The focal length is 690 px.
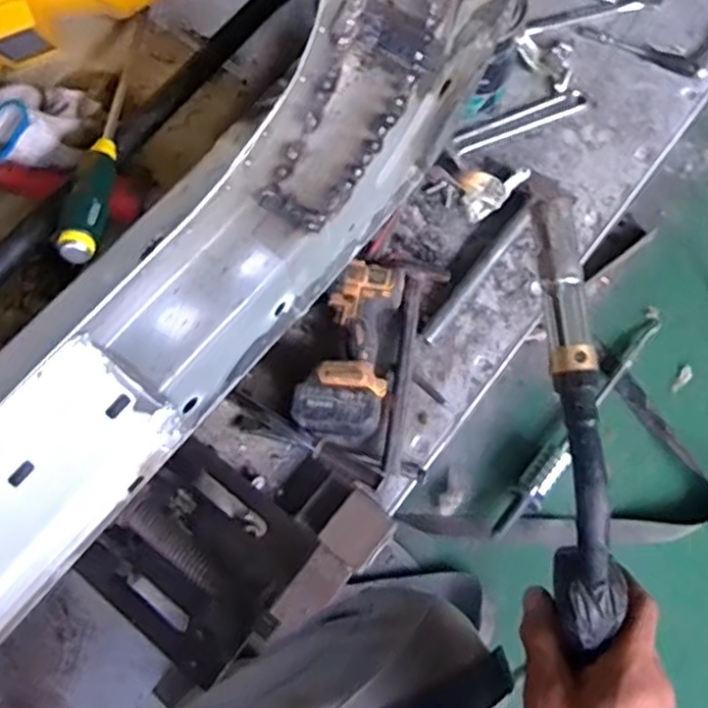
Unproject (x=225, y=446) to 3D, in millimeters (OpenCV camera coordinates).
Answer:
(-180, 129, 967)

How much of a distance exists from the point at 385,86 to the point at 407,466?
53.5cm

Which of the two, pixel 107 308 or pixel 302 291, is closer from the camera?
pixel 107 308

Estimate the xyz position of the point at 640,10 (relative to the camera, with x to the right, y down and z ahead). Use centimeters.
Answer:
(49.7, -59.5, 120.0)

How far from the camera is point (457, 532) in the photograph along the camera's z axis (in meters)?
1.419

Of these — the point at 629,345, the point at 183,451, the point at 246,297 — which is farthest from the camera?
the point at 629,345

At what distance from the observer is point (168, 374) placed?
0.525 meters

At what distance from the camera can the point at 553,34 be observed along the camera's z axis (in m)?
1.172

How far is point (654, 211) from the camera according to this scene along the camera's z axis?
66.04 inches

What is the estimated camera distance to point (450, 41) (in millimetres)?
542

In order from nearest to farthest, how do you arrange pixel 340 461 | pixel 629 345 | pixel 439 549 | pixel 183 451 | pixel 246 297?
pixel 246 297 < pixel 183 451 < pixel 340 461 < pixel 439 549 < pixel 629 345

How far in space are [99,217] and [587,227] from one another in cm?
76.2

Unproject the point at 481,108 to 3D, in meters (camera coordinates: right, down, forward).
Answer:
(0.209, -0.401, 1.132)

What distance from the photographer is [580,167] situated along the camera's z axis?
1.095 m

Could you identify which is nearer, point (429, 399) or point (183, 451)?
point (183, 451)

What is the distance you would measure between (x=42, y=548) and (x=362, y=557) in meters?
0.461

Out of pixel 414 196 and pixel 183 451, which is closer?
pixel 183 451

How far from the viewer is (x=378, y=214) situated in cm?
64.8

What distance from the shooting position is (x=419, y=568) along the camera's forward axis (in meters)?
1.396

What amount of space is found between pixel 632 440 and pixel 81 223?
1296 millimetres

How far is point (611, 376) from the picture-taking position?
5.013ft

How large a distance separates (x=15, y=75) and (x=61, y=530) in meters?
0.503

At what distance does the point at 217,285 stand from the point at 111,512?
19.8 centimetres
